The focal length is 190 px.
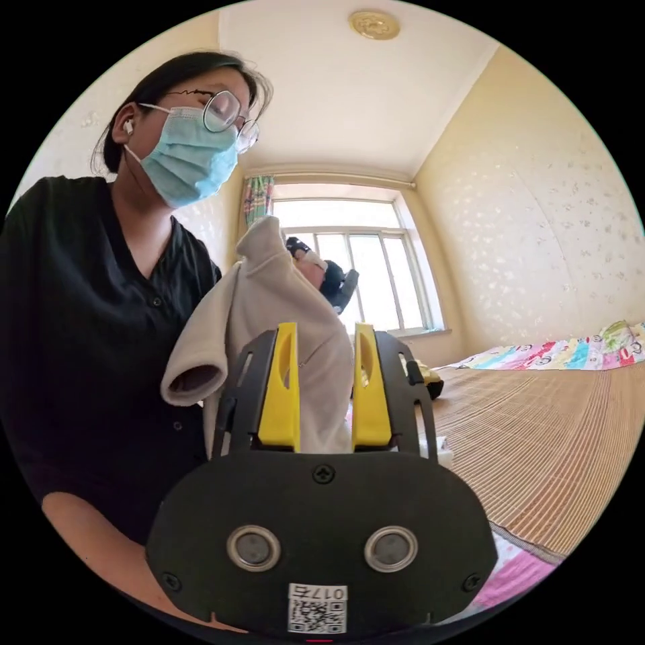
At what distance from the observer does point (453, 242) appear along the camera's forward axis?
6.701ft

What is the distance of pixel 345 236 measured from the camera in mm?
2440

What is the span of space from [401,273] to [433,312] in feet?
2.33

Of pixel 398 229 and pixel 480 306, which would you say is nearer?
pixel 480 306

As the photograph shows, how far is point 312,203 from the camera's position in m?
2.54

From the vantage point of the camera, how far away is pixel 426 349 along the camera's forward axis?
79.37 inches

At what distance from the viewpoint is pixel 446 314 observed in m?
2.14

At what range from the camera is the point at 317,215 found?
98.51 inches

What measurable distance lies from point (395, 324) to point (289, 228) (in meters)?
1.93

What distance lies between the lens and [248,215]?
6.229 feet

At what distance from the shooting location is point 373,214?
2.62m

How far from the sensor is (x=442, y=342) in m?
2.05

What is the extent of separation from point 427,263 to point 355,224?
1195 millimetres

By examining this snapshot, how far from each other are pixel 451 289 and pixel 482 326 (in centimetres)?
68.0

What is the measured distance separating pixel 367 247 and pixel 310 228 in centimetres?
85.4

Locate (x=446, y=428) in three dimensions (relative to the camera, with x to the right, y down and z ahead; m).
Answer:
(0.391, 0.307, 0.455)

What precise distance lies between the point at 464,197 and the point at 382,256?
4.738 feet

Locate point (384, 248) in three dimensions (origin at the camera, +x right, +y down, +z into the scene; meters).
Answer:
(0.937, -1.173, 2.491)

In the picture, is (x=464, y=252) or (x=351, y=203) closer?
(x=464, y=252)

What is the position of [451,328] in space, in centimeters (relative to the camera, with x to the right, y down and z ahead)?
(172.0, -1.1, 210.1)
